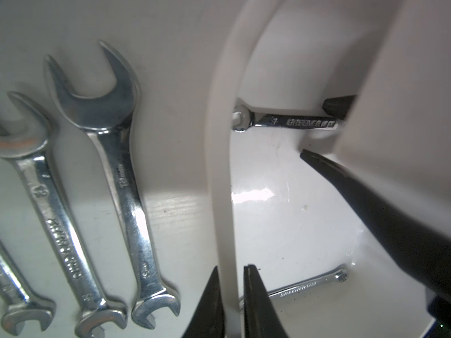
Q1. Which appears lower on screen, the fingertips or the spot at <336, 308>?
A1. the spot at <336, 308>

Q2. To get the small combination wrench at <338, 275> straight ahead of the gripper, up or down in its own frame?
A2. down

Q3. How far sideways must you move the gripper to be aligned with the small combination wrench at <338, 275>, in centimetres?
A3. 10.4 right

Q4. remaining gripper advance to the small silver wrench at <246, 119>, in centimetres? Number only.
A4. 4.5

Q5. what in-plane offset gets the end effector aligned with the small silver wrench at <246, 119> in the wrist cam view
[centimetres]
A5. 0.5 right, 6.2 up

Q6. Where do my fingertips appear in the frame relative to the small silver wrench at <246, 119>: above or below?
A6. below

